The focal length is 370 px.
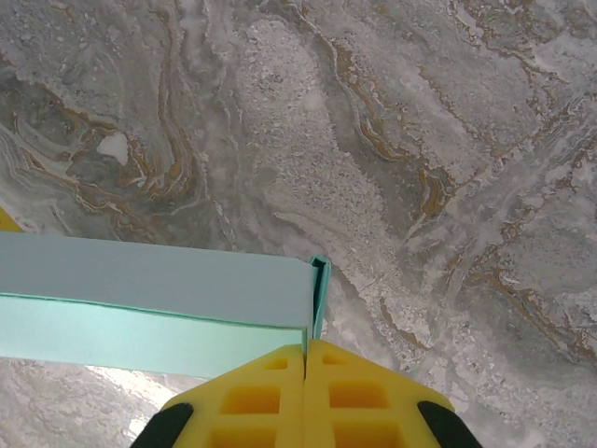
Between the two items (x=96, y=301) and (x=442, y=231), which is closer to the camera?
(x=96, y=301)

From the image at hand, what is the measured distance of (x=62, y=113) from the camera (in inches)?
9.06

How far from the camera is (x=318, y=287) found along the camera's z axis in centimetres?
11.2

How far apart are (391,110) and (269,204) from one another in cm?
9.6

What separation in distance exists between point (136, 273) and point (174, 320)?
0.019m

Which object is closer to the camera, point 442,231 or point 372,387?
point 372,387

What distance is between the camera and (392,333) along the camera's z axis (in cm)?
21.3

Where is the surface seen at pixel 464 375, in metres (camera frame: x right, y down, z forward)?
(0.095, 0.088, 0.210)

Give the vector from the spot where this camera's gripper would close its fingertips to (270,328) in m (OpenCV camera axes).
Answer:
(-0.009, -0.008, 0.002)

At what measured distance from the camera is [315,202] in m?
0.221

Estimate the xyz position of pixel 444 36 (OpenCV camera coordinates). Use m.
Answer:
(0.092, -0.119, 0.229)

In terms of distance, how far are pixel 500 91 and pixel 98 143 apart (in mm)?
254

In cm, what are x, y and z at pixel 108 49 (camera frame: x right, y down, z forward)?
(-12.4, -11.3, 23.3)

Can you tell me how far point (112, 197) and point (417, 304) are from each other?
197 millimetres

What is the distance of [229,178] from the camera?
22.4cm

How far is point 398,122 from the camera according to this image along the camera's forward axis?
0.224 meters

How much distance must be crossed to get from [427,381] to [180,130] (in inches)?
8.35

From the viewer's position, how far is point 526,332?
211mm

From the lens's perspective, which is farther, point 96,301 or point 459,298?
point 459,298

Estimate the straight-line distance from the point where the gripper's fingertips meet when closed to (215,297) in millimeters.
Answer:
30

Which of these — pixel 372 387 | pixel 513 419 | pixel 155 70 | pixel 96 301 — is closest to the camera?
pixel 372 387

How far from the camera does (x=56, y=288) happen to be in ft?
0.345

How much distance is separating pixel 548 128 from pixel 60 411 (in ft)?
1.116

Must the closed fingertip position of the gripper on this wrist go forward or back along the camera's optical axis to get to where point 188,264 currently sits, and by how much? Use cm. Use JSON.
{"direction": "forward", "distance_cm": 1.8}

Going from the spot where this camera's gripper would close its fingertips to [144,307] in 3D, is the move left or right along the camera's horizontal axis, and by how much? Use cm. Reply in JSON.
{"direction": "left", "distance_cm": 4.4}

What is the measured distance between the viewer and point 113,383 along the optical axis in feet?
0.704

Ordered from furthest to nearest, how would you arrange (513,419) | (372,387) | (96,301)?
(513,419)
(96,301)
(372,387)
